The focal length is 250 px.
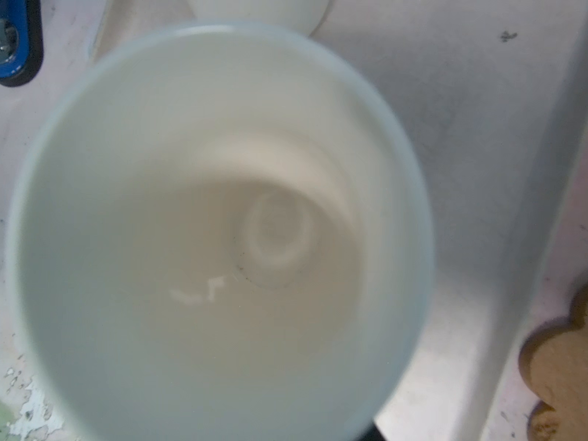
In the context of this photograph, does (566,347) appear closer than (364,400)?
No

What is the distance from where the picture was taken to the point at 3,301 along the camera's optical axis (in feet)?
0.511

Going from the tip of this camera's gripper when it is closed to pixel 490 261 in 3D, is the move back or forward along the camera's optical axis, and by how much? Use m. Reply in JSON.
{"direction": "forward", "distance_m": 0.049}

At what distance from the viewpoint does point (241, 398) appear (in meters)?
0.064

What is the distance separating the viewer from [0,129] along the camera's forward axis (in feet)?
0.538

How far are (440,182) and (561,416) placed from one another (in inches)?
5.04

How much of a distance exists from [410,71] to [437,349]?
0.482 ft

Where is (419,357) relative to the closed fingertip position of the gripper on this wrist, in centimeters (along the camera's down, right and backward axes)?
(1.7, 7.5, -4.7)

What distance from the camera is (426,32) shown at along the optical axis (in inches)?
5.95

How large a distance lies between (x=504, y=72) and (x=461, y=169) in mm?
55

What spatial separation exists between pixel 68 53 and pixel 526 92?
284 mm

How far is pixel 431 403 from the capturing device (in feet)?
0.449

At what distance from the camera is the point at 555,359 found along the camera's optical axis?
0.133m

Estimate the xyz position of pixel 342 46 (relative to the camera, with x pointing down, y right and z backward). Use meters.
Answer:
(-0.096, 0.028, -0.153)

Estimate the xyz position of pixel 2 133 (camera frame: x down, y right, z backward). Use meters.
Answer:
(-0.056, -0.203, -0.164)

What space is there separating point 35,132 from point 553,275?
32.9cm

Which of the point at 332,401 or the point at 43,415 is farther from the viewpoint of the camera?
the point at 43,415

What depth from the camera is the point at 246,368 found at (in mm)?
75

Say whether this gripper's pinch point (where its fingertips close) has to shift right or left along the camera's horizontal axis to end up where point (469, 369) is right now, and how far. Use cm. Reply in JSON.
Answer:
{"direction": "right", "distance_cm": 10.1}

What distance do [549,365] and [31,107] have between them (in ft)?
1.134

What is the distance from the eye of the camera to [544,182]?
0.469ft

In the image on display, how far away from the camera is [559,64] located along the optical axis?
5.78 inches

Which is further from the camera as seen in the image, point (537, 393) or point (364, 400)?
point (537, 393)

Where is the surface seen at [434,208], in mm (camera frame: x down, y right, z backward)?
(-6, 78, -144)

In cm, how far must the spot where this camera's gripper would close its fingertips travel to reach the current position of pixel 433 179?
12.5
